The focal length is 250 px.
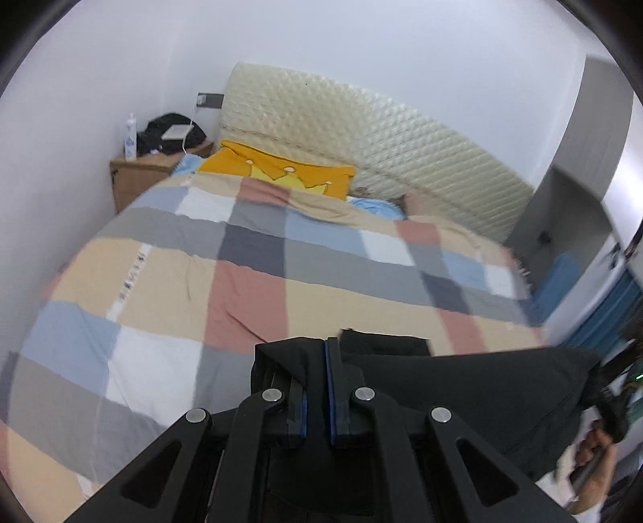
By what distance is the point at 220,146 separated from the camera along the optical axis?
0.998 m

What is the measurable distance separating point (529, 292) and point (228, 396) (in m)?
1.510

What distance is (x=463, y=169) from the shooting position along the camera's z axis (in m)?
1.015

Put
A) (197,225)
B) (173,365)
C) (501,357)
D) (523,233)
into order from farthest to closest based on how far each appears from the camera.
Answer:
1. (523,233)
2. (197,225)
3. (173,365)
4. (501,357)

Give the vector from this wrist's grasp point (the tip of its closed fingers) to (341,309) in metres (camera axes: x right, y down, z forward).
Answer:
(0.057, 0.036, 0.465)

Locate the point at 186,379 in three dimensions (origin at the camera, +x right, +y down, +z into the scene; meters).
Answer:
(-0.222, 0.168, 0.351)

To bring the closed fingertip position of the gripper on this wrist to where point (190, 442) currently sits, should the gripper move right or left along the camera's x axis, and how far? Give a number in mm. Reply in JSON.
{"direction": "left", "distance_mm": 37}

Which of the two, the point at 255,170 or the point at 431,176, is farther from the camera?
the point at 431,176

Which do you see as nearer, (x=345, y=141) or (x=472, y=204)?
(x=345, y=141)

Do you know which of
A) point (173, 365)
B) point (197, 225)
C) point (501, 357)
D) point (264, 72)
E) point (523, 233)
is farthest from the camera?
point (523, 233)

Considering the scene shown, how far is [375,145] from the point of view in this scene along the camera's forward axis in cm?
101.4

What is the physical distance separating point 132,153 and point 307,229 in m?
0.921

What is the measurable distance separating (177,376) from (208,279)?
24.1cm

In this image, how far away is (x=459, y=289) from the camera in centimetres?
81.4

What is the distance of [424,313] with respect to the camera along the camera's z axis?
668 mm

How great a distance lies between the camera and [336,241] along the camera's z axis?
2.578 ft

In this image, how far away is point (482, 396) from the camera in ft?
0.480

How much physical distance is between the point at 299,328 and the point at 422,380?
0.380 m

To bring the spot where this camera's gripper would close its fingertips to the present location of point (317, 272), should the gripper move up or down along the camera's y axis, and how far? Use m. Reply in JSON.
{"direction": "up", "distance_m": 0.057}

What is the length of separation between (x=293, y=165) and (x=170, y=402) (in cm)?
96.3

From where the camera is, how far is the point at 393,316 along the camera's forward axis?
0.626 metres

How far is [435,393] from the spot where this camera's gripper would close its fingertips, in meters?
0.100

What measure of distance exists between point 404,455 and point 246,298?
510 millimetres

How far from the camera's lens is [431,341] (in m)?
0.600

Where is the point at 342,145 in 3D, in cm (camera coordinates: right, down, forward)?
(11.5, -62.9, 102.3)

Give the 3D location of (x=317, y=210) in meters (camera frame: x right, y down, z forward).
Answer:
(0.000, -0.247, 0.845)

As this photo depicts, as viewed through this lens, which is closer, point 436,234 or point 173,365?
point 173,365
